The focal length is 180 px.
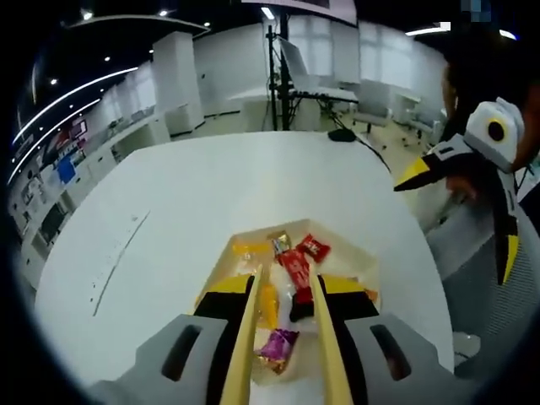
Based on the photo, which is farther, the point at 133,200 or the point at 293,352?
the point at 133,200

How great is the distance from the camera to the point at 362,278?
196mm

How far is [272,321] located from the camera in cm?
15.2

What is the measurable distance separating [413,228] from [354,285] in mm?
262

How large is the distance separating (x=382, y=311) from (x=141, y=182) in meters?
0.681

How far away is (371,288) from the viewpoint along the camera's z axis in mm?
172

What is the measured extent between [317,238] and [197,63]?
5147 millimetres

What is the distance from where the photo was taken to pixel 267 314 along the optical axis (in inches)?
6.25

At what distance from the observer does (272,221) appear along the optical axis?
298 mm

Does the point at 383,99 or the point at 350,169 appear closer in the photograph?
the point at 350,169

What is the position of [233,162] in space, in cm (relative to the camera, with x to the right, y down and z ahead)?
(-13.8, -10.4, 47.3)

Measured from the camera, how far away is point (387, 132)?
9.036ft

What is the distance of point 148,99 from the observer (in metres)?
3.049

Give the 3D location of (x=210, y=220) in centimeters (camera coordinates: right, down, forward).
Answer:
(-13.4, 3.8, 30.8)

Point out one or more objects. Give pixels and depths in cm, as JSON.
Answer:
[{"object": "pale hexagonal tray", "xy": [350, 249], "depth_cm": 21.4}, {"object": "long red bar", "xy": [295, 268], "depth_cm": 19.7}]

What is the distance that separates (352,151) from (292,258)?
0.400 metres

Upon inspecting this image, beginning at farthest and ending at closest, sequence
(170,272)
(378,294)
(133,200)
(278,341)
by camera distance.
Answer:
(133,200) > (170,272) > (378,294) > (278,341)

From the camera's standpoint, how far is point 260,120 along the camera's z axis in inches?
78.84
